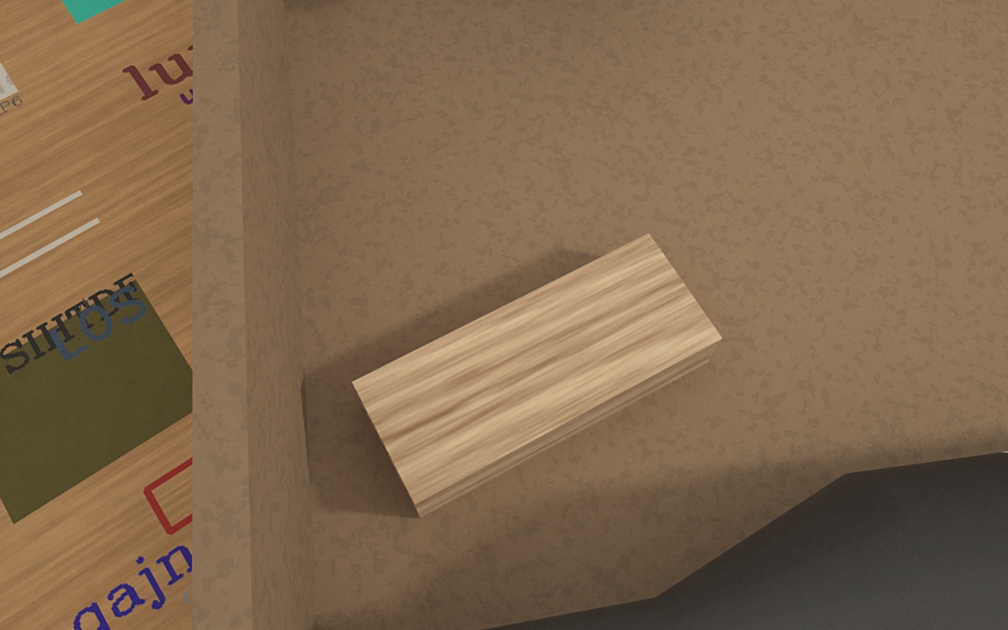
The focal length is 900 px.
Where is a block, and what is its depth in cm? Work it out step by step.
Position in the image: (535, 372)
Endpoints: (386, 450), (691, 294)
Size in pixels = √((691 - 386)² + (450 - 294)²) = 343 px
Actual size ≈ 9.8 cm
Depth = focal length · actual size / size in pixels = 900 · 9.8 / 343 = 25.7 cm
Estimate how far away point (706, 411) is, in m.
0.268
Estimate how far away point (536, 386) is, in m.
0.250
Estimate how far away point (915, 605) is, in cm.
17.6
